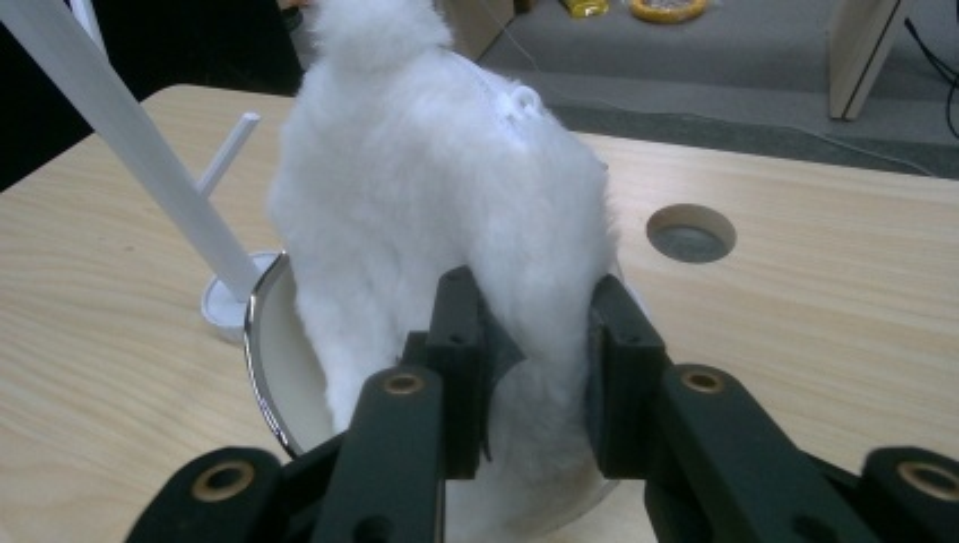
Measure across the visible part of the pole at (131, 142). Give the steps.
True size ≈ 2.0 cm
Endpoints: (117, 155), (153, 124)
Size in pixels = √((153 − 117)² + (155 − 124)²) = 48 px
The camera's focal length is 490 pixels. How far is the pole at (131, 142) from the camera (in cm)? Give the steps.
Depth = focal length × true size / size in pixels = 490 × 2.0 / 48 = 20.4 cm
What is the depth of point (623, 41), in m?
1.82
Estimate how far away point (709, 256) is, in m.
0.29
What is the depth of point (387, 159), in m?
0.10
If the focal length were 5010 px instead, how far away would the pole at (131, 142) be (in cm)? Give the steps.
Depth = focal length × true size / size in pixels = 5010 × 2.0 / 48 = 208.8 cm
